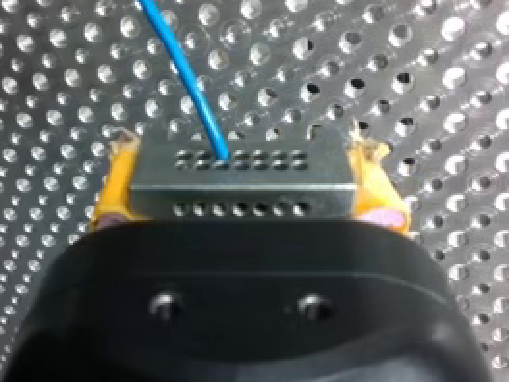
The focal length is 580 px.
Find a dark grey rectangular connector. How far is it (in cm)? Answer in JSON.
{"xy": [284, 178], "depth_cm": 12.0}
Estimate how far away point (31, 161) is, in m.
0.336
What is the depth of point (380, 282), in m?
0.080
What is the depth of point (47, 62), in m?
0.299
